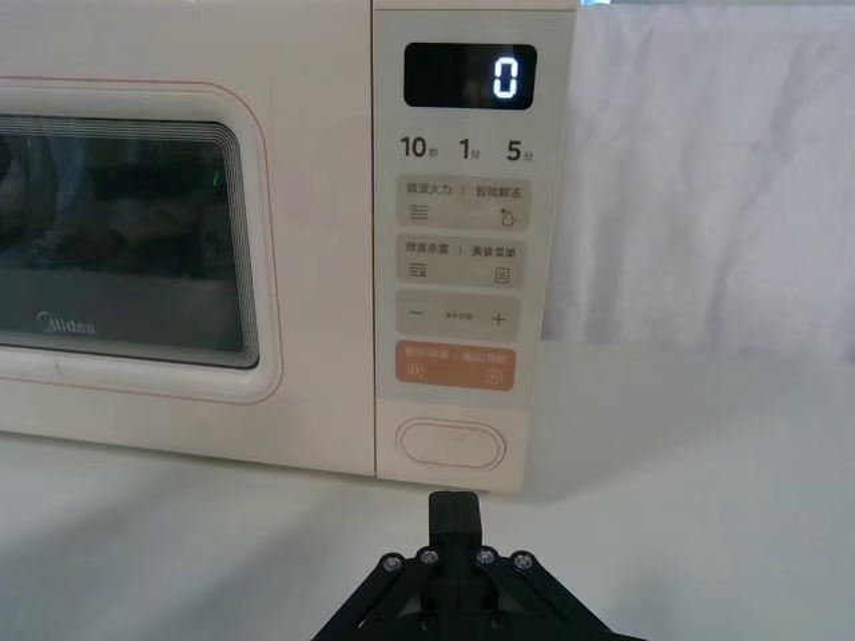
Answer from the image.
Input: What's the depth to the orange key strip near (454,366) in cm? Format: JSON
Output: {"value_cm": 25.9}
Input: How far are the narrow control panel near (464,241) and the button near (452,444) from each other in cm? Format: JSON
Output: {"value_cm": 10.9}
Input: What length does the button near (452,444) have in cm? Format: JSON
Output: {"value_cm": 5.8}
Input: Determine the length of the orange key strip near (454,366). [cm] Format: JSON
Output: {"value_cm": 5.8}
